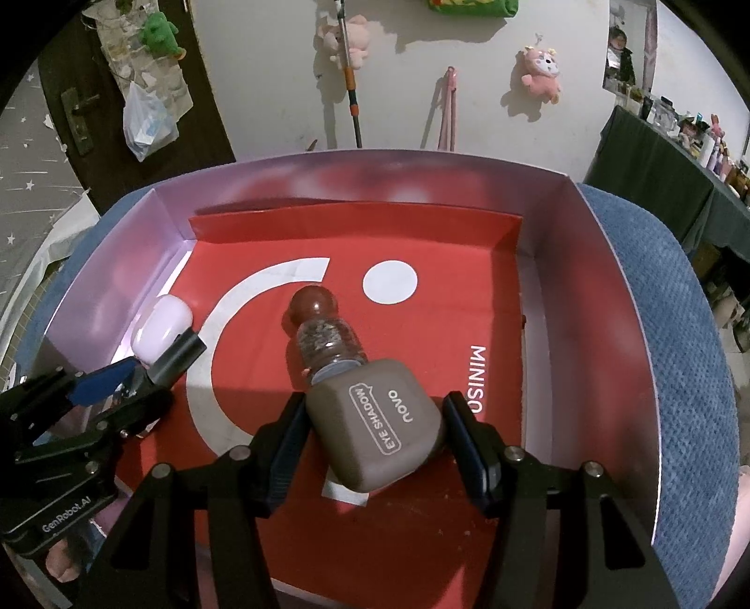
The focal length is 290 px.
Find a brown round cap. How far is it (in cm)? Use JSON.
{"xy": [311, 301], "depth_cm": 14.4}
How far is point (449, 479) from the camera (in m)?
0.107
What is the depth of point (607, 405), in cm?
7.5
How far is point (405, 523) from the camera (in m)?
0.099
